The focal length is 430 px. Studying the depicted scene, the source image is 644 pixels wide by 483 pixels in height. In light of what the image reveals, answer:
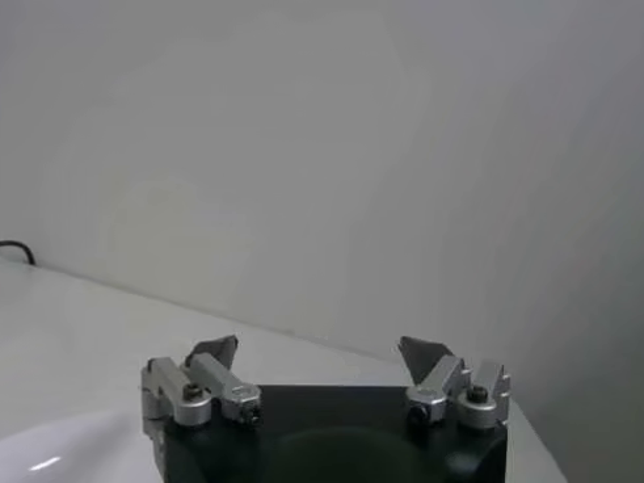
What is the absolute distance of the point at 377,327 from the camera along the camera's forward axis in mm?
527

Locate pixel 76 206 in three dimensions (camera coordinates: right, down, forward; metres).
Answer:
(-0.323, -0.046, 0.546)

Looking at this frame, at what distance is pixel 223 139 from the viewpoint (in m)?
0.51

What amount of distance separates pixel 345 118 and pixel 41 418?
15.66 inches

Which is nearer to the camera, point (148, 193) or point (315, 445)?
point (315, 445)

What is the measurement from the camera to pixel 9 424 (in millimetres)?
289

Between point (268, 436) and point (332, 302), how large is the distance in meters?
0.39

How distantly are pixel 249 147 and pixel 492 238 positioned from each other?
296 mm

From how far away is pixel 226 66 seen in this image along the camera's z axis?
0.49 meters

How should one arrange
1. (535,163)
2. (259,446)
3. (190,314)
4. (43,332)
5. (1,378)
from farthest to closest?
(190,314), (535,163), (43,332), (1,378), (259,446)

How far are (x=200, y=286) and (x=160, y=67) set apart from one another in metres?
0.27

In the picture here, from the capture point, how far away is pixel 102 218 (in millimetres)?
544

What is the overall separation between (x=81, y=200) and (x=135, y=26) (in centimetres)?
22.7

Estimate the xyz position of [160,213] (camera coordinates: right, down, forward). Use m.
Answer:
(-0.205, -0.036, 0.533)

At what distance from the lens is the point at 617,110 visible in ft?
1.48

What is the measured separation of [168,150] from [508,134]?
0.39 m

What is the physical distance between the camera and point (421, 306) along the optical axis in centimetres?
51.5

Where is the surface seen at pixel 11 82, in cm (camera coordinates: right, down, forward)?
(-41.0, -21.0, 54.2)

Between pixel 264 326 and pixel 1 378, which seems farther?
pixel 264 326

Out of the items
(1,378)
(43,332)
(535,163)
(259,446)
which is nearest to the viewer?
(259,446)

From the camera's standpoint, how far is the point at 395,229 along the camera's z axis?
501mm

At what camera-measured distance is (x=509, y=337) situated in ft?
1.68

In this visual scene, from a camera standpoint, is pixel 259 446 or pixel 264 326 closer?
pixel 259 446
